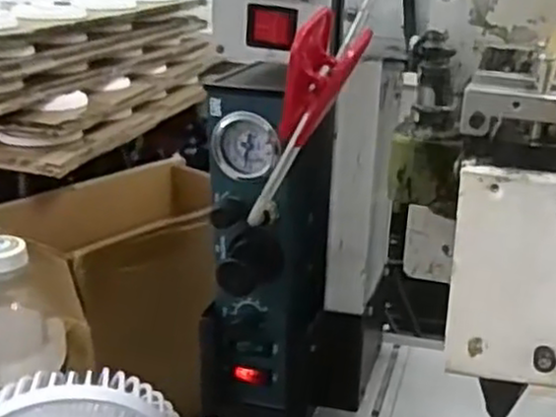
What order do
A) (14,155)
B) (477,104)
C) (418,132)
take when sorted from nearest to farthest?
1. (477,104)
2. (418,132)
3. (14,155)

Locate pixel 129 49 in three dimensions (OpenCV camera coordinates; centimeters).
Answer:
(-16.7, -18.2, 88.4)

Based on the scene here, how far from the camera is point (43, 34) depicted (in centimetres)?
75.8

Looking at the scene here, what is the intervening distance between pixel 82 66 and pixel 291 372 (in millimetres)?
443

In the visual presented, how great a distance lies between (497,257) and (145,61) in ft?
2.303

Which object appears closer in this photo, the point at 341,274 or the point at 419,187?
the point at 419,187

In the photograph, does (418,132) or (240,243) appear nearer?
(418,132)

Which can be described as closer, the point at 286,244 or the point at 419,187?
the point at 419,187

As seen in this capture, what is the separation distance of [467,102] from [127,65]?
664 millimetres

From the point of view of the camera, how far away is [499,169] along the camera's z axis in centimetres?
28.0

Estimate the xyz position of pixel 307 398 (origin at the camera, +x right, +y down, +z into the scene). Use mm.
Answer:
(21, 133, 520)

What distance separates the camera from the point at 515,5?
33.9 cm

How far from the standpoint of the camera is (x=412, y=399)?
1.848 feet

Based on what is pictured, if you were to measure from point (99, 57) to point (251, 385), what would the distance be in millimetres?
448

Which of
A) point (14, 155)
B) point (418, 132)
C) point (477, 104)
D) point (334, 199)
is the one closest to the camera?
point (477, 104)

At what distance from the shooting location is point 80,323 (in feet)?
2.073

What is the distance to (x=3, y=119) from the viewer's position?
0.721m

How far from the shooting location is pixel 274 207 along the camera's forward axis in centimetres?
49.2

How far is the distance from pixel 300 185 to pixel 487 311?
0.768ft

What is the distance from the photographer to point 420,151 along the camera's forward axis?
1.063 ft

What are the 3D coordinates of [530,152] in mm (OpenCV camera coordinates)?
(99, -22, 282)

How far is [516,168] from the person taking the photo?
0.917 ft

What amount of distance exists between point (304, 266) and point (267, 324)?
0.054m
